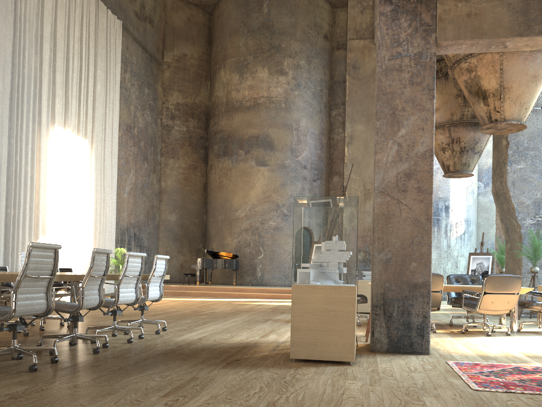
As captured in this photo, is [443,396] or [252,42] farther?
[252,42]

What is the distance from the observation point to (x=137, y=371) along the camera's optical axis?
13.6 ft

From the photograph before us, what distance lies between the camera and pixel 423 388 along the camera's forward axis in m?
3.78

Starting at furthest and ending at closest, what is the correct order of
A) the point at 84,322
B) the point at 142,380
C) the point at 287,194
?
the point at 287,194
the point at 84,322
the point at 142,380

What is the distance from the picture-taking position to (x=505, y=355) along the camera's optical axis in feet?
18.3

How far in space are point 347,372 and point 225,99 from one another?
57.9 feet

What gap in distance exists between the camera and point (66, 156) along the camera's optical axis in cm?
1393

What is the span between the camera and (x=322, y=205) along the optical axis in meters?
43.2

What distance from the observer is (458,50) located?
6.05 metres

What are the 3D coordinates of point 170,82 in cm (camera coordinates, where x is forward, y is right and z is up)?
(2143, -397, 471)

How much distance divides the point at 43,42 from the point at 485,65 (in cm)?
1000

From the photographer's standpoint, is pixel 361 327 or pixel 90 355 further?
pixel 361 327

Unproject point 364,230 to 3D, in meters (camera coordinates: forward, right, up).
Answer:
(12.59, 2.23, -0.66)

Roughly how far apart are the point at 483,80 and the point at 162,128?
45.3 ft

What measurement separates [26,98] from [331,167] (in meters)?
12.1

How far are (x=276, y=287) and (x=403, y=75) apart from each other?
41.8 ft

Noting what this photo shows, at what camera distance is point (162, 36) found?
70.3 feet

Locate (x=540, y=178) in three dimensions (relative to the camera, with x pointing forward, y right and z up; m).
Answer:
(11.60, 5.82, 0.52)

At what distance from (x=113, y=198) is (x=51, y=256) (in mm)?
12467

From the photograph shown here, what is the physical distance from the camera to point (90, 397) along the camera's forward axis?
10.6ft

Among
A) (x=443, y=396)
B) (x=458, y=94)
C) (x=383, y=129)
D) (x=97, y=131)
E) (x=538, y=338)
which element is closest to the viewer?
(x=443, y=396)

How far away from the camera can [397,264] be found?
18.4 feet

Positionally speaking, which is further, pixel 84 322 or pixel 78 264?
pixel 78 264
